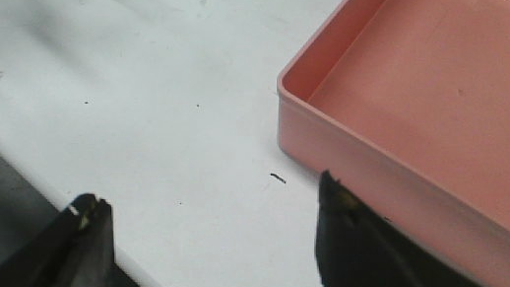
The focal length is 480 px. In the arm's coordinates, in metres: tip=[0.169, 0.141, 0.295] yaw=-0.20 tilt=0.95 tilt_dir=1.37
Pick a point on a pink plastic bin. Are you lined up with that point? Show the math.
Pink plastic bin: pixel (400, 95)
Spot straight below the gripper: below the picture
Gap right in the picture: about 0.178 m
Gap up in the picture: about 0.215 m
Picture right, in the arm's axes = (cos(yaw), sin(yaw)) = (cos(-0.20), sin(-0.20)) = (0.980, -0.199)
Picture up, in the arm's axes = (-sin(yaw), cos(yaw)) = (0.199, 0.980)
Move = gap right * picture right + gap up * picture up = 0.178 * (0.980, -0.199) + 0.215 * (0.199, 0.980) = (0.217, 0.175) m
New position = tip + move = (0.169, 0.141) + (0.217, 0.175) = (0.386, 0.316) m
Distance to move = sqrt(0.217^2 + 0.175^2) = 0.279 m
Lined up (within 0.02 m)? 0.279 >= 0.02, so no
